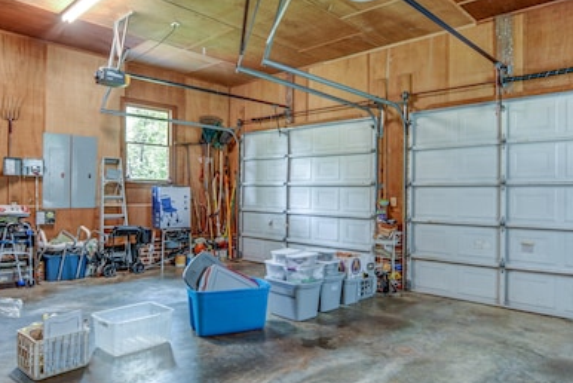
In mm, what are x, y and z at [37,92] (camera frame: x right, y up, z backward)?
(-4104, 1621, -6775)

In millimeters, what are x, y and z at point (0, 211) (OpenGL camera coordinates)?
(-4126, -293, -5890)

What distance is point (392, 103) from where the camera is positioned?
645 centimetres

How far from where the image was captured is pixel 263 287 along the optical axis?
170 inches

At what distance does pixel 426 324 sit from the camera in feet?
15.5

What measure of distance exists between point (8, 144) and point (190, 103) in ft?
11.8

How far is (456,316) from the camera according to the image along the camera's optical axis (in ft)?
16.6

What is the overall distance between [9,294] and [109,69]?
339 centimetres

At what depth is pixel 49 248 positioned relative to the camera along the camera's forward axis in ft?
21.1

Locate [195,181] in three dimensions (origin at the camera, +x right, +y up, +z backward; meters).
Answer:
(-2.04, 0.21, -9.15)

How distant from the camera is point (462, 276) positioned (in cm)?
590

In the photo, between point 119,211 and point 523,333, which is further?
point 119,211

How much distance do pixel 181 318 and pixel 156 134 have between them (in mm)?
4871

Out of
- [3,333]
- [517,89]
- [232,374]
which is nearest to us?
[232,374]

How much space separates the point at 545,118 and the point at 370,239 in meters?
3.04

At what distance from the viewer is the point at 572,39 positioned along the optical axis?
5.13 meters

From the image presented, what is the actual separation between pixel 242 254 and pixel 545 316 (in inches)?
230

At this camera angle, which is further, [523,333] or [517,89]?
[517,89]

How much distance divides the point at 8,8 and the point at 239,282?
4.96 m

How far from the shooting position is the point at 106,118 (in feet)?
24.9

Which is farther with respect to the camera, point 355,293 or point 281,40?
point 281,40

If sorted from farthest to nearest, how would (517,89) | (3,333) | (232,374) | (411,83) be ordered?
(411,83) > (517,89) > (3,333) > (232,374)

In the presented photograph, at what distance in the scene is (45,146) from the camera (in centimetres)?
683
